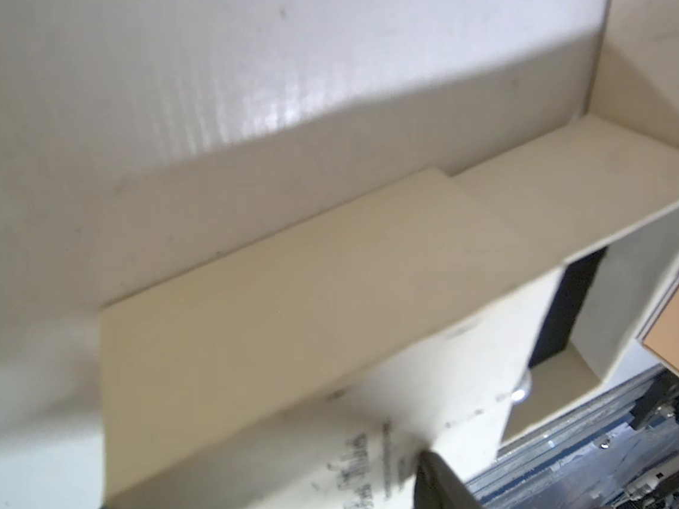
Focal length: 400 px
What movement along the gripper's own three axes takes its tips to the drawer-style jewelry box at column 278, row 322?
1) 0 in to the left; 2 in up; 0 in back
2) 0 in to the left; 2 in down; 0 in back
1
